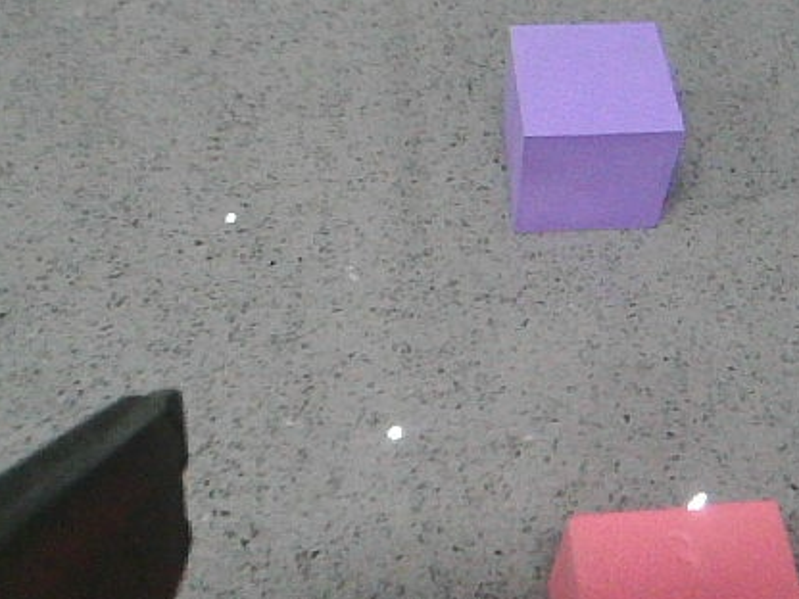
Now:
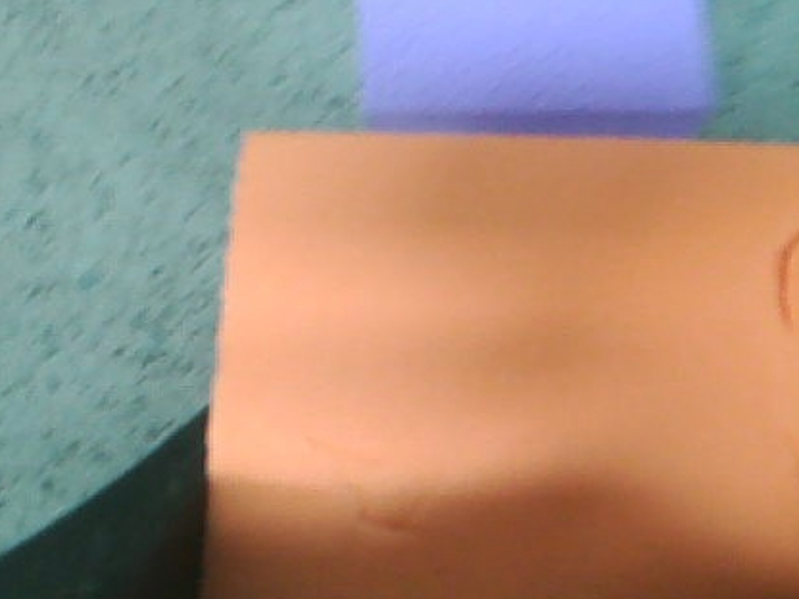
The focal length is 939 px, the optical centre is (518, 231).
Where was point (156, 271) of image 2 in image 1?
[388, 274]
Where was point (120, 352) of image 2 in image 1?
[372, 313]
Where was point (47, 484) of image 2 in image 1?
[338, 378]
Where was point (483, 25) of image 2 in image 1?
[572, 106]
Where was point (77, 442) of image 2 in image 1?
[353, 357]
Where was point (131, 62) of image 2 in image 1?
[365, 179]
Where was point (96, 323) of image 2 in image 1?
[358, 300]
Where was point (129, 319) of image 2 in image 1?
[376, 297]
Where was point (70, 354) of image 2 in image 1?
[345, 315]
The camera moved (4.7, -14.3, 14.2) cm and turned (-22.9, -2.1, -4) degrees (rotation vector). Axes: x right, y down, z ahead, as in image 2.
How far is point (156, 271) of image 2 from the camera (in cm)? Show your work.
Same point in image 1: (388, 274)
Lens distortion: small
Without the rotation = (388, 274) rotated by (22.9, 2.1, 4) degrees = (427, -124)
Shift in y = -124 - 271 = -395 px
Pixels from centre = -124 - 231 = -355 px
Depth = (focal length · move down - pixels from centre · move ahead) / shift = (939 · (-14.3) - (-355) · 14.2) / (-395) = (-13427.7 - (-5041)) / (-395) = -8386.7 / (-395) = 21.2 cm
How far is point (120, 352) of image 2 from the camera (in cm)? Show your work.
Same point in image 1: (372, 313)
Lens distortion: small
Without the rotation = (372, 313) rotated by (22.9, 2.1, 4) degrees = (409, -82)
Shift in y = -82 - 352 = -434 px
Pixels from centre = -82 - 231 = -313 px
Depth = (focal length · move down - pixels from centre · move ahead) / shift = (939 · (-14.3) - (-313) · 14.2) / (-434) = (-13427.7 - (-4444.6)) / (-434) = -8983.1 / (-434) = 20.7 cm
